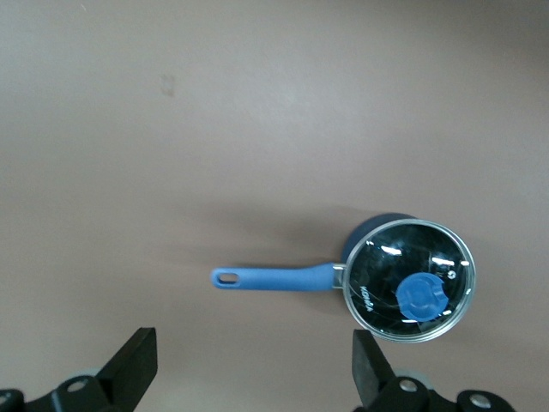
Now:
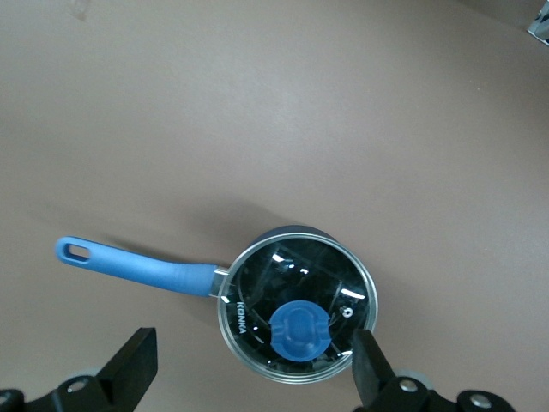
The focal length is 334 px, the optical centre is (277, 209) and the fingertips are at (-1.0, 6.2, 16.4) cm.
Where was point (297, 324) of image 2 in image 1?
[417, 293]
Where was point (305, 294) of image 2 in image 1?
[415, 268]
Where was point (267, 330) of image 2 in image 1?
[382, 305]
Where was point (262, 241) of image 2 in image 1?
[368, 235]
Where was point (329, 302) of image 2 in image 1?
[435, 270]
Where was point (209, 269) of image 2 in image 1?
[329, 267]
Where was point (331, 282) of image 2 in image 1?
[433, 254]
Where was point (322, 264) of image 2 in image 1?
[422, 241]
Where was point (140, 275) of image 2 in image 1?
[281, 284]
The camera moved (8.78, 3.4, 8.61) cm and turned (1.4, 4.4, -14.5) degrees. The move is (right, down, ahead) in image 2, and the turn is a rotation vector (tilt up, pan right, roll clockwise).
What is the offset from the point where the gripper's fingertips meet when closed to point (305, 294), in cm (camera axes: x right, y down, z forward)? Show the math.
Match in image 1: (415, 268)
Lens distortion: small
Without the rotation = (415, 268) rotated by (-1.4, -4.4, 14.5) degrees = (367, 304)
Parallax in x = 367 - 305 = 62 px
Pixels from centre = 367 - 277 = 90 px
Depth = (focal length · move right - pixels from centre · move ahead) / parallax = (334 · 8.78 - 90 · 8.61) / 62 = (2932.52 - 774.9) / 62 = 2157.62 / 62 = 34.8 cm
Right of the camera = (x - centre x) · depth / focal length = (305 - 277) · 34.8 / 334 = 2.9 cm
Down from the camera = (y - centre y) · depth / focal length = (294 - 209) · 34.8 / 334 = 8.9 cm
From the fingertips = (right, down, depth) - fingertips = (2.9, 8.9, 34.8) - (-1.0, 6.2, 16.4) = (3.9, 2.7, 18.4) cm
Would closing now pinch that exact spot? no
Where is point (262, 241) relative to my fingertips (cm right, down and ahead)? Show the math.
Match in image 1: (368, 235)
Lens distortion: small
Without the rotation = (368, 235) rotated by (-1.4, -4.4, 14.5) degrees = (331, 261)
Parallax in x = 331 - 262 = 69 px
Pixels from centre = 331 - 277 = 54 px
Depth = (focal length · move right - pixels from centre · move ahead) / parallax = (334 · 8.78 - 54 · 8.61) / 69 = (2932.52 - 464.94) / 69 = 2467.58 / 69 = 35.8 cm
Right of the camera = (x - centre x) · depth / focal length = (262 - 277) · 35.8 / 334 = -1.6 cm
Down from the camera = (y - centre y) · depth / focal length = (241 - 209) · 35.8 / 334 = 3.4 cm
From the fingertips = (right, down, depth) - fingertips = (-1.6, 3.4, 35.8) - (-1.0, 6.2, 16.4) = (-0.6, -2.8, 19.4) cm
Would closing now pinch that exact spot? no
